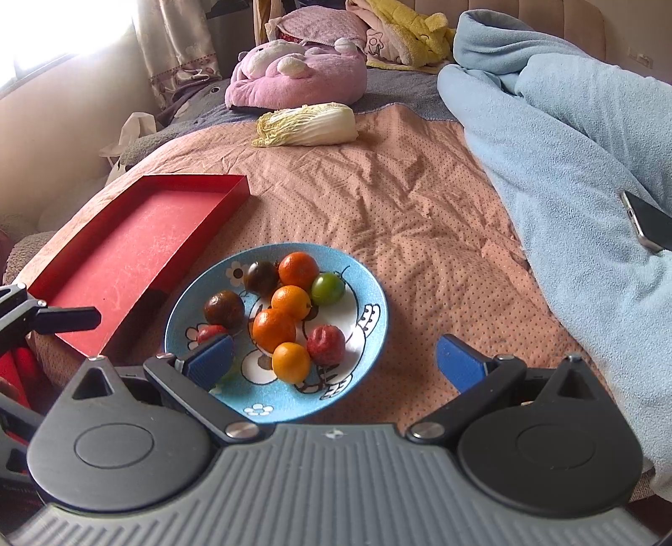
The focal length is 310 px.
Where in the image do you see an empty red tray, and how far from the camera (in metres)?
[126,248], 0.386 metres

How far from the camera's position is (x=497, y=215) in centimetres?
37.5

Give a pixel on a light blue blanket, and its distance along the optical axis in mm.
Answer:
[567, 147], 270 mm

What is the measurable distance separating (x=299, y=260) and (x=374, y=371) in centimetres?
12.5

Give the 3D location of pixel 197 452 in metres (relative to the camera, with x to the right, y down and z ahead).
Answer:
(-0.025, 0.034, 0.045)

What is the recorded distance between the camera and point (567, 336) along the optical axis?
0.753 ft

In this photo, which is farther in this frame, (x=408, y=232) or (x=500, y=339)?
(x=408, y=232)

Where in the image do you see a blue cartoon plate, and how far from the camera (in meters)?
[370, 319], 0.270 meters

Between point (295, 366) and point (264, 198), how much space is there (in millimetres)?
285

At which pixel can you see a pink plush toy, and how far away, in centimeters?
[296, 76], 58.0 centimeters

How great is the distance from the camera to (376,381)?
0.783 ft

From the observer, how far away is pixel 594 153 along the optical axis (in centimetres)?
25.2

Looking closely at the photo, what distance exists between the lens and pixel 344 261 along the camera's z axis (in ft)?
1.038

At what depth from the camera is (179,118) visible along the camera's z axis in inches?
48.55

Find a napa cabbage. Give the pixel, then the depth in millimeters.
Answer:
(309, 125), 517 millimeters

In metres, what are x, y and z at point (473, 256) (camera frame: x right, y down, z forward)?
(0.155, -0.008, 0.329)

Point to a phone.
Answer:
(649, 223)

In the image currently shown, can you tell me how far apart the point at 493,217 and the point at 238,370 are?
351 millimetres

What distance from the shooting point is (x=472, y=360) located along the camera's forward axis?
0.100 meters

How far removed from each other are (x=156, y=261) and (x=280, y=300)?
0.204 meters

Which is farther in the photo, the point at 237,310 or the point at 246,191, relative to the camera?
the point at 246,191

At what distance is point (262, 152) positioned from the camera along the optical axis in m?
0.538

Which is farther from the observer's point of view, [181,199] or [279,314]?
[181,199]
